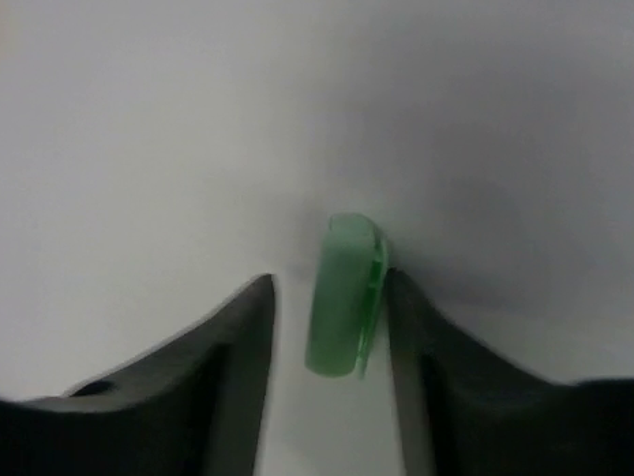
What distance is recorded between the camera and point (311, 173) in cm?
15.5

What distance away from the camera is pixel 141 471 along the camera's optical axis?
0.06 metres

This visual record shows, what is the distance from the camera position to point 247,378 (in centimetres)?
10.7

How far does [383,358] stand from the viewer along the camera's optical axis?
155mm

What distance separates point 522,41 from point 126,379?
0.343 ft

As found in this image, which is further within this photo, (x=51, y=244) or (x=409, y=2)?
(x=51, y=244)

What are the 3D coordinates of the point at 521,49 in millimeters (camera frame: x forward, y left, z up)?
(117, -46, 42)

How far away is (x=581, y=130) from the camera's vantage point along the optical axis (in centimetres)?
11.4

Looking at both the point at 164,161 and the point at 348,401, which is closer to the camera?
the point at 348,401

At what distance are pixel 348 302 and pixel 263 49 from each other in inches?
3.01

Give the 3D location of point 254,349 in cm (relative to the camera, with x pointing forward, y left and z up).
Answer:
(11.5, 1.3, -2.3)

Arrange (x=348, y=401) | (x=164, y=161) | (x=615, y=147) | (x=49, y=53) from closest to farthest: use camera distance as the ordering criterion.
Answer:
(x=615, y=147) → (x=348, y=401) → (x=164, y=161) → (x=49, y=53)

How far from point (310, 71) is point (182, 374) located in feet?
0.31

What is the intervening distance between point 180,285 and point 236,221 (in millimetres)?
38

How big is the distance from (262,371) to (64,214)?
0.14 m

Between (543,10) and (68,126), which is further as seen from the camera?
(68,126)

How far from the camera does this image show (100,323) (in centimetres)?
22.8

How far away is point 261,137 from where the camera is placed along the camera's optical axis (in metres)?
0.16

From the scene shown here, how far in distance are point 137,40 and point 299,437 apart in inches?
5.63

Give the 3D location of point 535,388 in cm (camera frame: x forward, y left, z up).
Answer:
(7.0, -2.9, -2.0)

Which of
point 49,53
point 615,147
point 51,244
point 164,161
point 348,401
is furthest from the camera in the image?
point 51,244

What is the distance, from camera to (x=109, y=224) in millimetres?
211

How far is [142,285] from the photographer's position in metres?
0.21
